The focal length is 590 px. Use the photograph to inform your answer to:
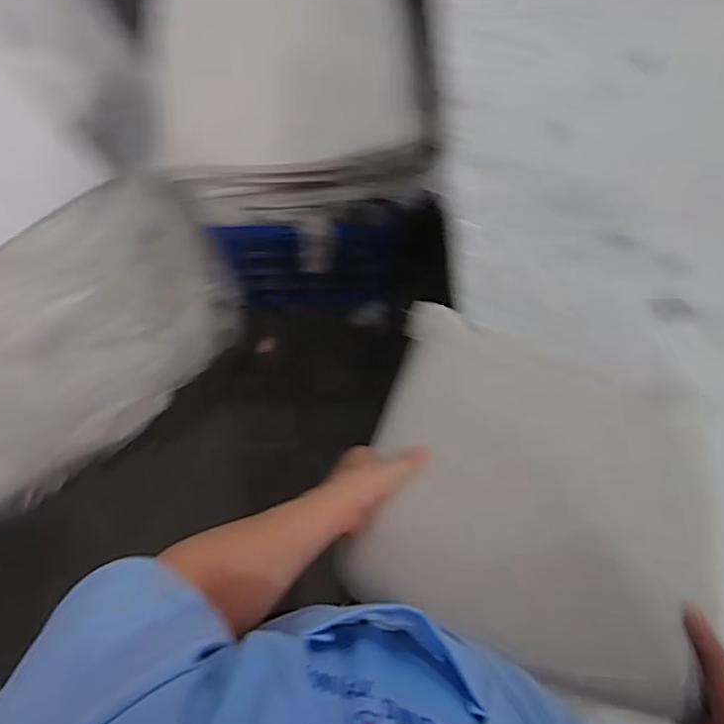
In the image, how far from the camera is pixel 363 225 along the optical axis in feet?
4.665

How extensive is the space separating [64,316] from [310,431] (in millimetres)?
640

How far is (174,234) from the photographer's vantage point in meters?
1.316

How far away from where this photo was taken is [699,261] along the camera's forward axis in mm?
1038

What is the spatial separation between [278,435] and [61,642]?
125.7 centimetres

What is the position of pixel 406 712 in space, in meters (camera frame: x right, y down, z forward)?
(0.019, 0.151, 0.254)

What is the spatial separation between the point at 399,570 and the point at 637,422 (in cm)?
37.9

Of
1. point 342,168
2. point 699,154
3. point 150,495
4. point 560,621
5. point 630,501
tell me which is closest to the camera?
point 560,621

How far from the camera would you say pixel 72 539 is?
139.7cm

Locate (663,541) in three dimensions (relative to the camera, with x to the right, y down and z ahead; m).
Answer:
(0.365, 0.217, 0.714)

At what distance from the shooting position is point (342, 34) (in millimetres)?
1164

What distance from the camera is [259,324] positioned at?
1.539 meters

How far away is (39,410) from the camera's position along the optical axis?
51.74 inches

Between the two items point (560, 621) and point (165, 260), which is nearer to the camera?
point (560, 621)

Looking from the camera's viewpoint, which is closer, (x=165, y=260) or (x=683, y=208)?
(x=683, y=208)

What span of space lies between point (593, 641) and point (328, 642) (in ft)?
1.610

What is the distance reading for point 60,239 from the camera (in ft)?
4.132

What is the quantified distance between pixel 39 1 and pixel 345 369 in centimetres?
110.3

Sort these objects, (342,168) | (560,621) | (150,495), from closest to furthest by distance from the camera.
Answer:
(560,621)
(342,168)
(150,495)

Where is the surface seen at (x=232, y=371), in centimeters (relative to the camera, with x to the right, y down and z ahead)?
(-33.3, 2.5, 152.3)

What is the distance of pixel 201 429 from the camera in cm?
151.0

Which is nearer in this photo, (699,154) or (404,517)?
(404,517)

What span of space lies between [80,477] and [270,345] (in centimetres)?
55.1
